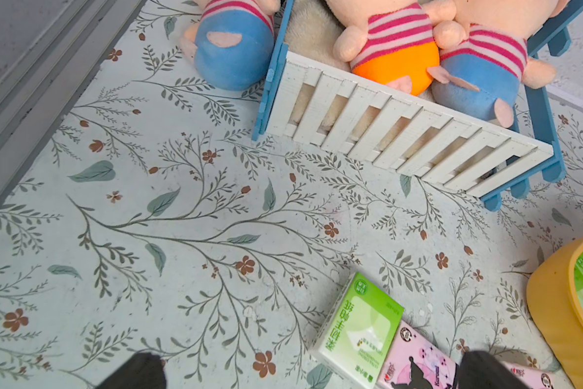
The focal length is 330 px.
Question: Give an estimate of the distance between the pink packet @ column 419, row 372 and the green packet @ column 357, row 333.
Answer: 0.065 metres

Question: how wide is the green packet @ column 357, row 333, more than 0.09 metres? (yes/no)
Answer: no

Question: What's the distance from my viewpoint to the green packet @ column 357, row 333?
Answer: 0.264 metres

